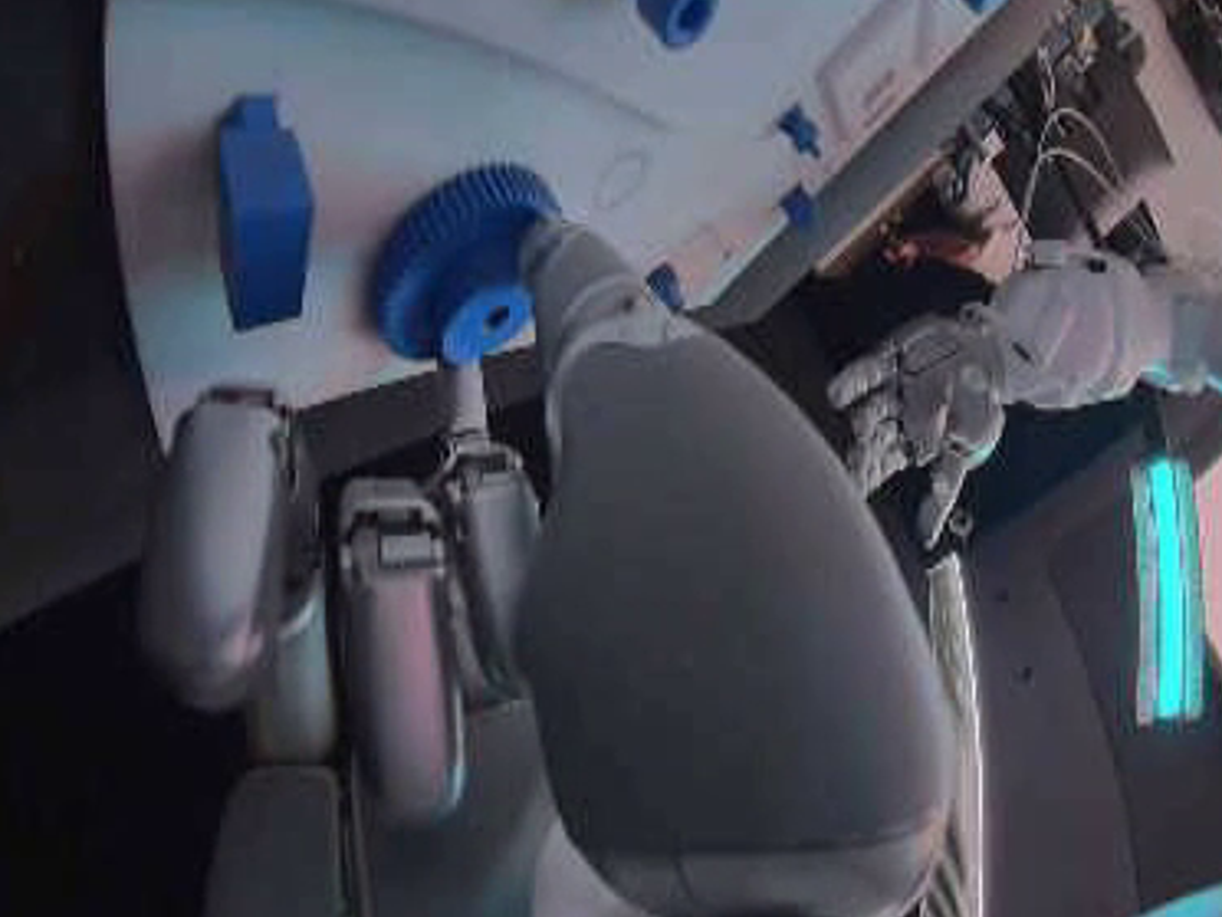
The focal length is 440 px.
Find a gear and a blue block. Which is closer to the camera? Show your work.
Gear: at (464, 261), depth ≈ 11.0 cm
Blue block: at (264, 208), depth ≈ 4.9 cm
Comparison: 4.9 < 11.0
Closer to the camera: blue block
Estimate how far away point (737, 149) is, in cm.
17.5
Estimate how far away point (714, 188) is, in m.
0.197
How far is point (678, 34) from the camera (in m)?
0.066
